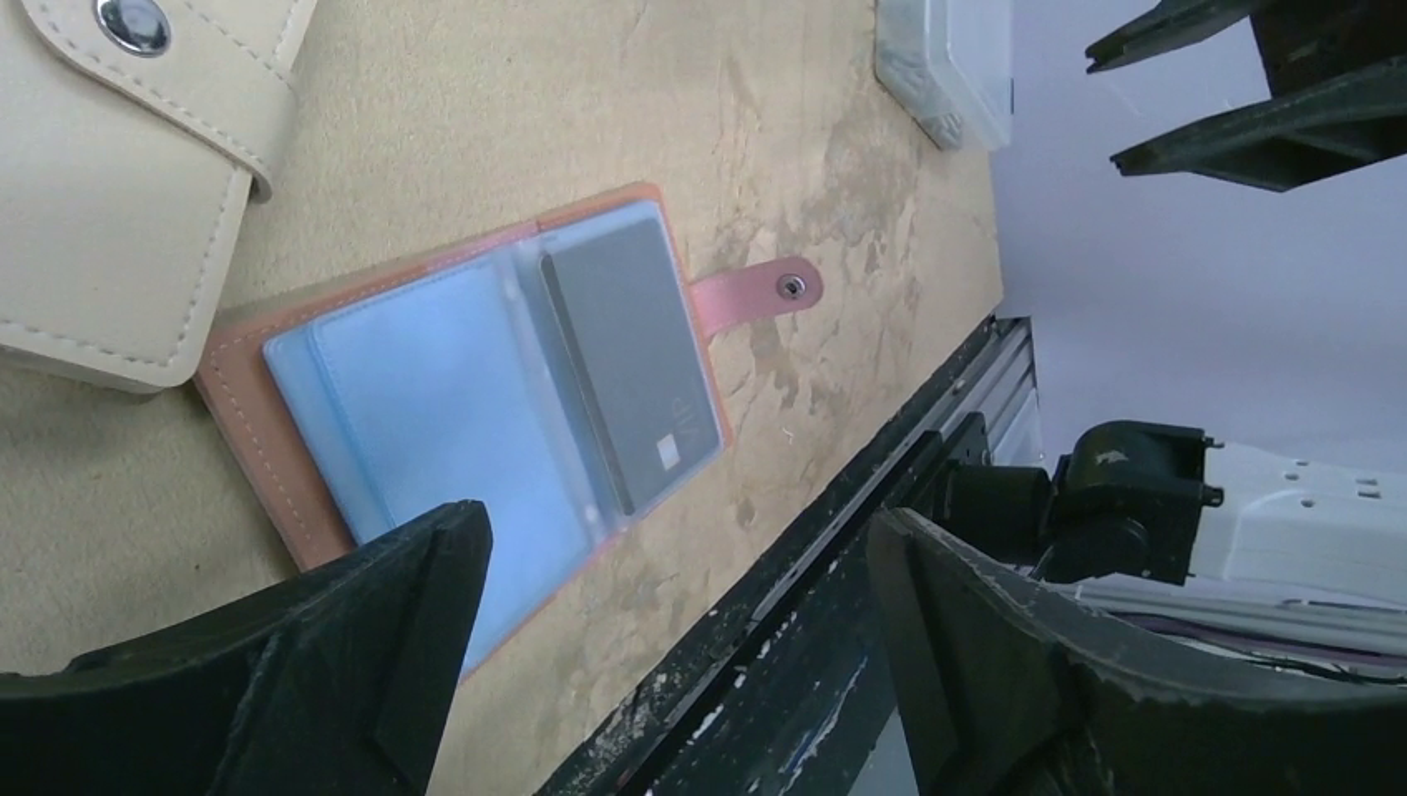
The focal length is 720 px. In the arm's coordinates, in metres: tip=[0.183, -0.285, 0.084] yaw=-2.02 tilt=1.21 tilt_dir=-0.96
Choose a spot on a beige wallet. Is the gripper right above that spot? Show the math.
Beige wallet: at (148, 103)
Spot straight below the gripper: (461, 508)
Offset right in the picture ≈ -0.085 m
Offset up in the picture ≈ 0.066 m
Picture right, in the arm's axes = (cos(yaw), sin(yaw)) = (cos(-2.02), sin(-2.02)) = (-0.434, -0.901)
Picture up, in the arm's axes = (-sin(yaw), cos(yaw)) = (0.901, -0.434)
Move = offset right · picture right + offset up · picture up = -0.085 · (-0.434, -0.901) + 0.066 · (0.901, -0.434) = (0.096, 0.048) m
Goal = tip + move = (0.183, -0.285) + (0.096, 0.048) = (0.279, -0.237) m
Distance to move = √(0.096² + 0.048²) = 0.107 m
Lined up (within 0.02 m)? 0.107 ≥ 0.02, so no
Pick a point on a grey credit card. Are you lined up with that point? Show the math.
Grey credit card: at (613, 282)
Spot straight below the gripper: (461, 508)
Offset right in the picture ≈ 0.041 m
Offset up in the picture ≈ 0.070 m
Picture right, in the arm's axes = (cos(yaw), sin(yaw)) = (cos(-2.02), sin(-2.02)) = (-0.434, -0.901)
Picture up, in the arm's axes = (-sin(yaw), cos(yaw)) = (0.901, -0.434)
Move = offset right · picture right + offset up · picture up = 0.041 · (-0.434, -0.901) + 0.070 · (0.901, -0.434) = (0.045, -0.067) m
Goal = tip + move = (0.183, -0.285) + (0.045, -0.067) = (0.228, -0.352) m
Distance to move = √(0.045² + (-0.067)²) = 0.081 m
Lined up (within 0.02 m)? 0.081 ≥ 0.02, so no
